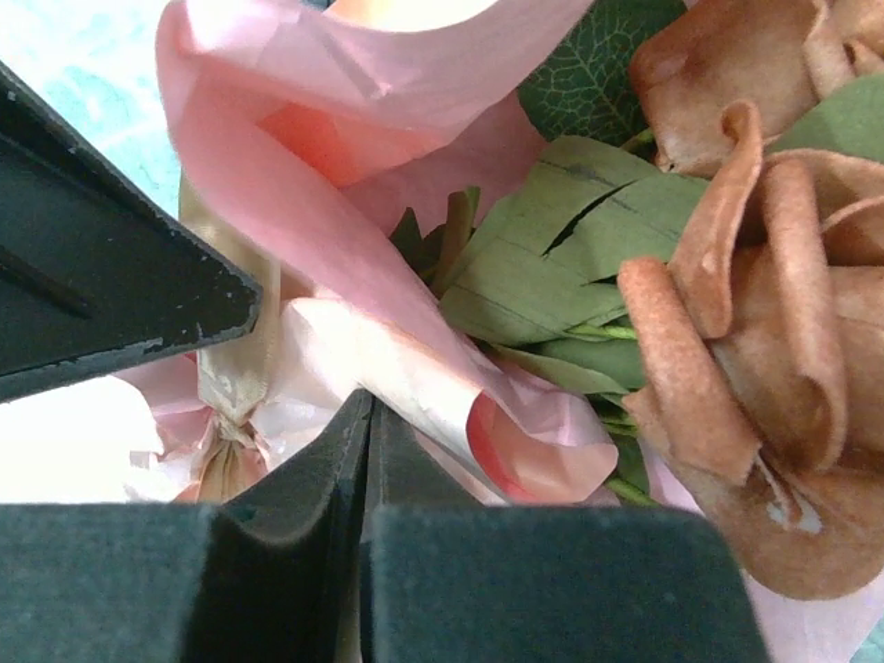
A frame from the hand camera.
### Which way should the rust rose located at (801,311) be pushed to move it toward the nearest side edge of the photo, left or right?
right

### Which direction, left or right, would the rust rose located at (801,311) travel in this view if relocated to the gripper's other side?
left

